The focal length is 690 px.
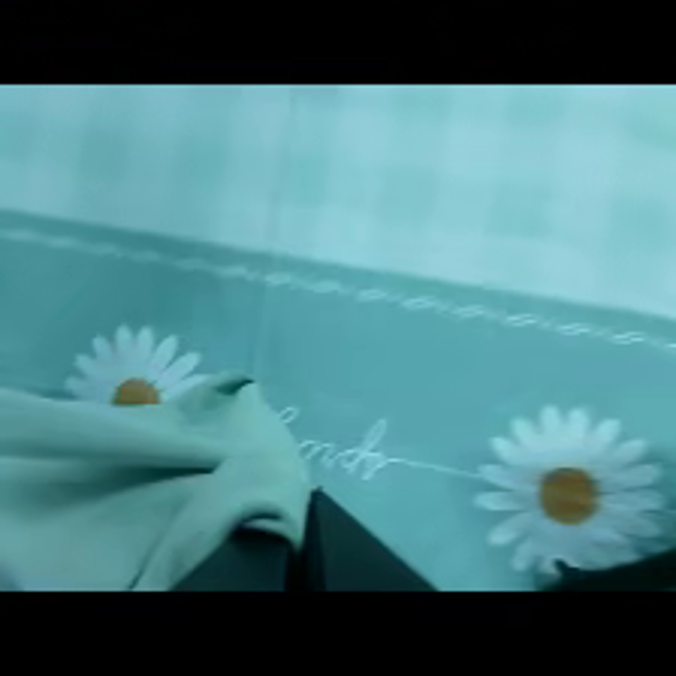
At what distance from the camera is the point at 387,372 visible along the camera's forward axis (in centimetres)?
49.8

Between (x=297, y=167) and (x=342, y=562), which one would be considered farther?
(x=297, y=167)

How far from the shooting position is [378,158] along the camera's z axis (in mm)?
511

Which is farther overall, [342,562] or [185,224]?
[185,224]

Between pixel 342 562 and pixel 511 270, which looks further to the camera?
pixel 511 270

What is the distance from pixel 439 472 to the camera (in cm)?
48.5

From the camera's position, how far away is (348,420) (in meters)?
0.500

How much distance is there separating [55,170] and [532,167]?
362mm

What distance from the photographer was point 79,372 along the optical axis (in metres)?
0.538

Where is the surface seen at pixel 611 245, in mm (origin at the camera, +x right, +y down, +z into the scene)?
(220, -91, 481)

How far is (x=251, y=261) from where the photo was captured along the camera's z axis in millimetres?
520

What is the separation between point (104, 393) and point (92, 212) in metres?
0.142

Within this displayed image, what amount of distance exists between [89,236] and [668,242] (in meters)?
0.421

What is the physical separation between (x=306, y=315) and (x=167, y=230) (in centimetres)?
12.7

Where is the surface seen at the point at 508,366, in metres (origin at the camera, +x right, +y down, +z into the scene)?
(0.151, -0.007, 0.484)

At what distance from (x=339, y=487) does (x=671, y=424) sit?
0.226m

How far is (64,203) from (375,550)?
0.474 m

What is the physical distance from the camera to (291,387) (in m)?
0.509

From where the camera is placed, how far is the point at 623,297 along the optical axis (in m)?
0.476

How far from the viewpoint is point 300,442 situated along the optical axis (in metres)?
0.505

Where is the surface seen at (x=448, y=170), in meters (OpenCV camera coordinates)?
(0.113, -0.150, 0.503)
